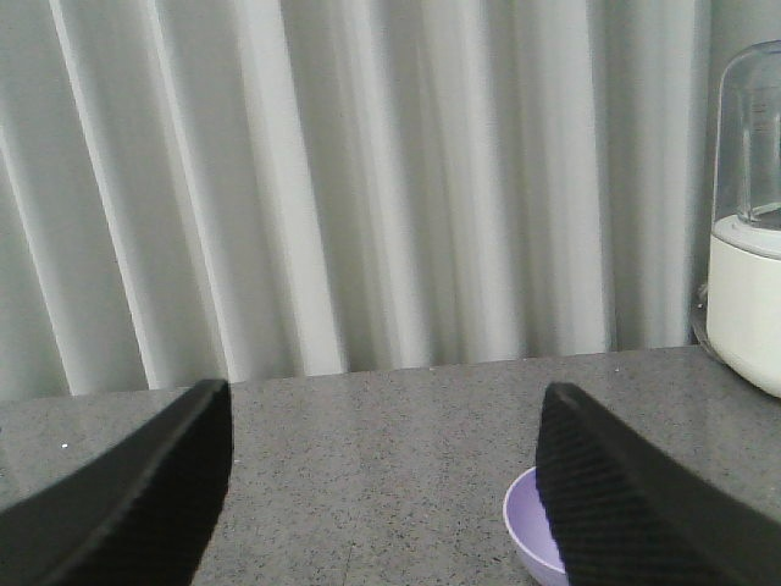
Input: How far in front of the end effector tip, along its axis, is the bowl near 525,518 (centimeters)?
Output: approximately 28.0 cm
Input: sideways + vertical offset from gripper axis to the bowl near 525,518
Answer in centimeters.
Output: right: 11.0 cm, down: 28.4 cm
